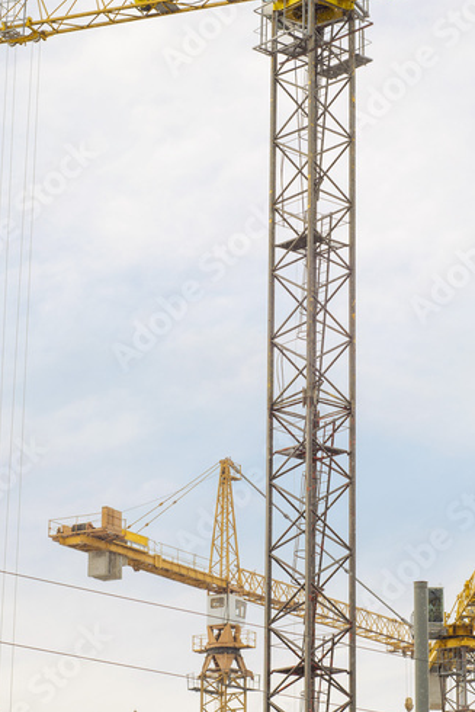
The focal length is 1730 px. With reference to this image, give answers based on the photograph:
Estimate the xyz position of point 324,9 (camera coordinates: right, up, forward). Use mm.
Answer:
(2518, 10035, 49622)

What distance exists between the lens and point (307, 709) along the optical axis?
1677 inches

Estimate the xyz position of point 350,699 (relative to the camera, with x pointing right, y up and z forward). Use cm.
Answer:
(283, -853, 4320)

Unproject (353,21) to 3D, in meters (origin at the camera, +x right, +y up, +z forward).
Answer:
(3.35, 9.67, 49.47)

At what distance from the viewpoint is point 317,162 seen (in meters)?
47.8

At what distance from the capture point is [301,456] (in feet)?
148

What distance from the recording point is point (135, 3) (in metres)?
56.6

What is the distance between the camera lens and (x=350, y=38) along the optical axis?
49.2m

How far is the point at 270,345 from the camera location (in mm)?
46473

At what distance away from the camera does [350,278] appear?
4704 centimetres

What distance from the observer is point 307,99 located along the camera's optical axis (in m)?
48.2

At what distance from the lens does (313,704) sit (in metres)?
42.7
